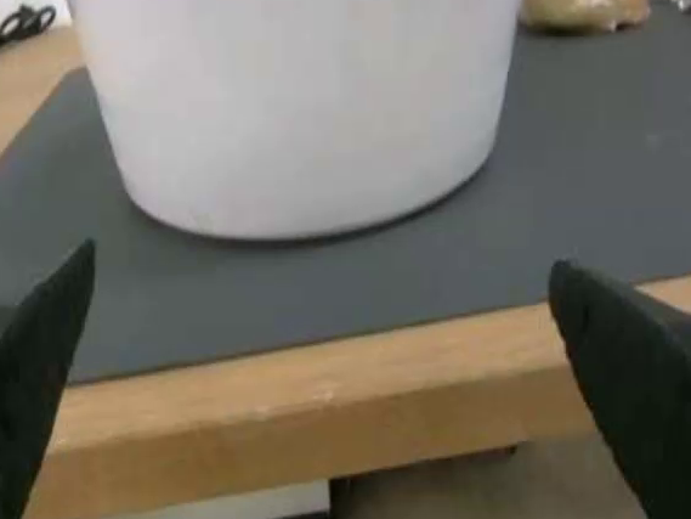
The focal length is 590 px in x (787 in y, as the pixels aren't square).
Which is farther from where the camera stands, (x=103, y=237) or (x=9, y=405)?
(x=103, y=237)

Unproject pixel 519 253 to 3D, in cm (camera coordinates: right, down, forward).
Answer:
(6.1, -0.2, 22.1)

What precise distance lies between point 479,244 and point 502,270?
0.051 feet

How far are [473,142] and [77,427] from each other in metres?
0.172

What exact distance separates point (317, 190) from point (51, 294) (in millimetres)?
126

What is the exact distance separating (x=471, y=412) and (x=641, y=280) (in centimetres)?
6.9

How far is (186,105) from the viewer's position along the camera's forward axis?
206mm

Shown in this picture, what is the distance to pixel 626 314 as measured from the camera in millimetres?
108

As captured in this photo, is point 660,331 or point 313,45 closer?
point 660,331

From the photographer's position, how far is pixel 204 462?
0.570 feet

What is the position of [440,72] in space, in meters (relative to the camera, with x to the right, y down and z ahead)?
(0.033, -0.050, 0.217)

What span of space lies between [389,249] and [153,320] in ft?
0.292

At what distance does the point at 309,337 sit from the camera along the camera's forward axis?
191 millimetres

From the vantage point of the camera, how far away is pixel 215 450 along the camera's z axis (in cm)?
17.3

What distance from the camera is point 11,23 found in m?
0.662

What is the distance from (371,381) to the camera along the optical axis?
0.587ft

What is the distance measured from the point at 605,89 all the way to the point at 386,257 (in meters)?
0.187

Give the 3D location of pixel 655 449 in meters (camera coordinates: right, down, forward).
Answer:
(0.050, 0.023, 0.101)

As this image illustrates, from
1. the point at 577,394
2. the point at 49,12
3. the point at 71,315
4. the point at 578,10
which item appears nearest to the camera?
the point at 71,315

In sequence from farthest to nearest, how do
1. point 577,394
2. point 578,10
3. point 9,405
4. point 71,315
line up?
1. point 578,10
2. point 577,394
3. point 71,315
4. point 9,405

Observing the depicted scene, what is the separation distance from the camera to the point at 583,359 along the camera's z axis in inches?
4.76

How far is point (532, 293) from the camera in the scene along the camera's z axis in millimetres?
203

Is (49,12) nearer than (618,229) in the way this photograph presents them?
No
